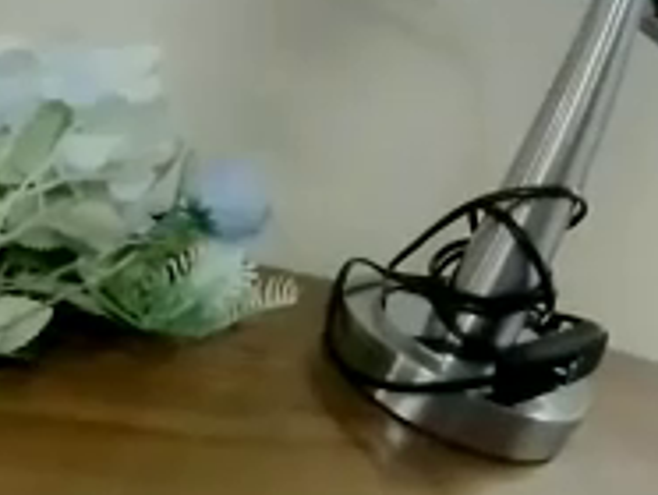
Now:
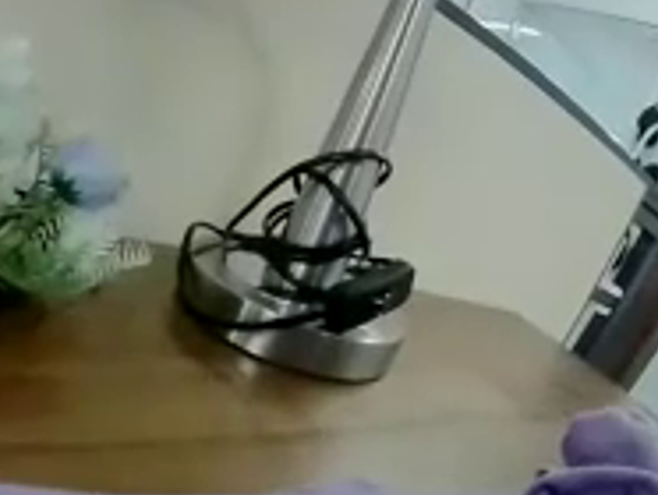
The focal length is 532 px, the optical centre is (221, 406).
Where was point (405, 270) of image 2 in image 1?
[595, 334]
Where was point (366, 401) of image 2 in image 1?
[529, 489]
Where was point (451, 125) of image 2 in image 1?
[657, 162]
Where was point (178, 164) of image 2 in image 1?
[341, 191]
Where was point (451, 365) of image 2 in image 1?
[630, 445]
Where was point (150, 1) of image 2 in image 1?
[314, 11]
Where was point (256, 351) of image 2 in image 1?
[407, 416]
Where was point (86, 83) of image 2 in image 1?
[243, 99]
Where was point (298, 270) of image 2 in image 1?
[467, 322]
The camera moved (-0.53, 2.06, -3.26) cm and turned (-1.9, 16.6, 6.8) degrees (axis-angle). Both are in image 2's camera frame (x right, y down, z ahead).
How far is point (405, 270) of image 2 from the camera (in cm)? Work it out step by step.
Match in image 1: (595, 334)
Lens distortion: too large to triangulate
Depth: about 27.8 cm
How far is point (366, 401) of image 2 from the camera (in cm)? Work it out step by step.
Match in image 1: (529, 489)
Lens distortion: too large to triangulate
Depth: about 28.5 cm
